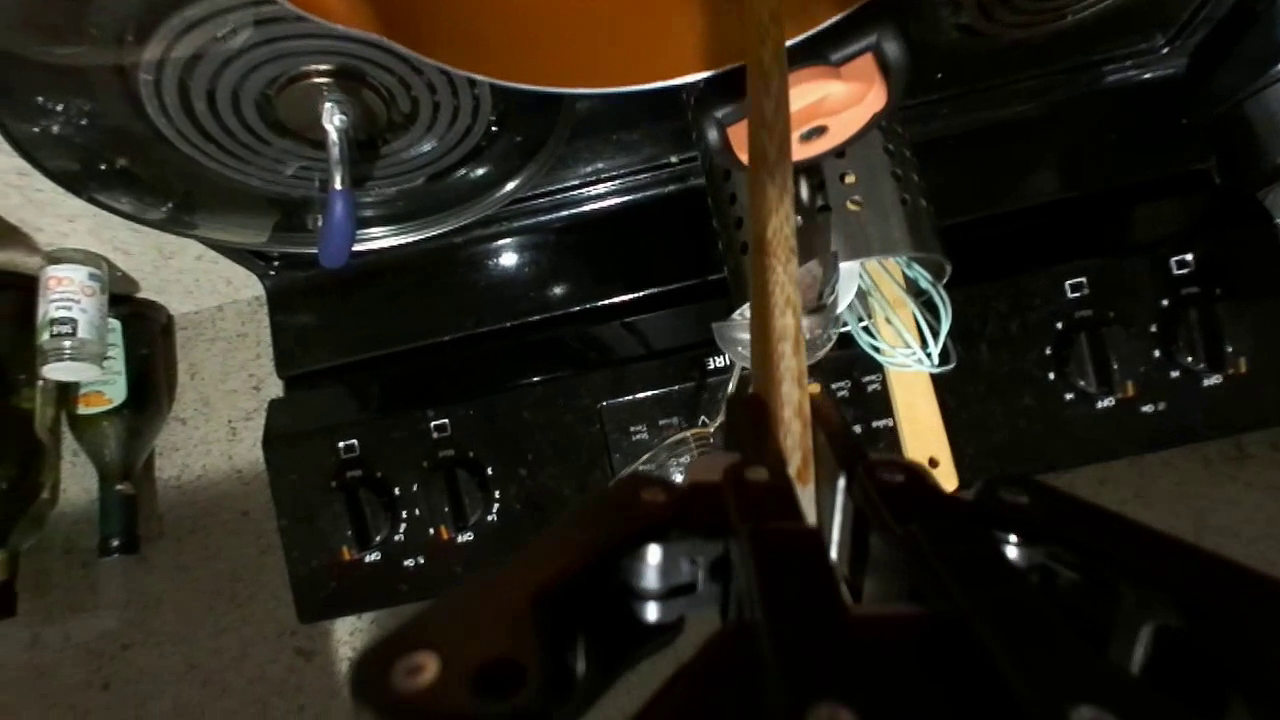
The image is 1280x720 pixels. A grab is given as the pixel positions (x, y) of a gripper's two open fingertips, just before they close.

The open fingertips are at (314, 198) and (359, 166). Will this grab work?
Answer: No

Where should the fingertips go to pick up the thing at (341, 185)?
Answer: [[297, 179], [373, 185]]

